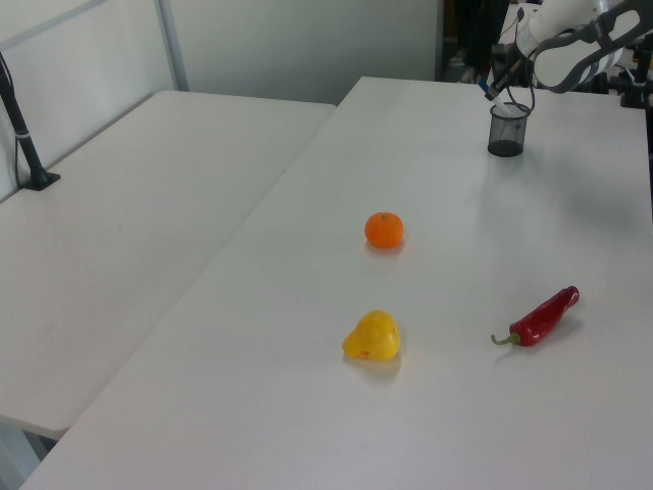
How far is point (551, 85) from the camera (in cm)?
112.6
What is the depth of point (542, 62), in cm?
111.7
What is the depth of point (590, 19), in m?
1.126
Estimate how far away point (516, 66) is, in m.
1.291
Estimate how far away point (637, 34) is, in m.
0.986
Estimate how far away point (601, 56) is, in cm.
104.2
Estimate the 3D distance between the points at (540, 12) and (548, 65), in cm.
14.5
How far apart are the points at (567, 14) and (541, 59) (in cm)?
10.3
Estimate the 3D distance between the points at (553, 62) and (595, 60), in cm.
7.2
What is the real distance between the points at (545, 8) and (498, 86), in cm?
19.6
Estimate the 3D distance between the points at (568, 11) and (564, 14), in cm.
1.0
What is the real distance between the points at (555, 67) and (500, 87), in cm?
22.9
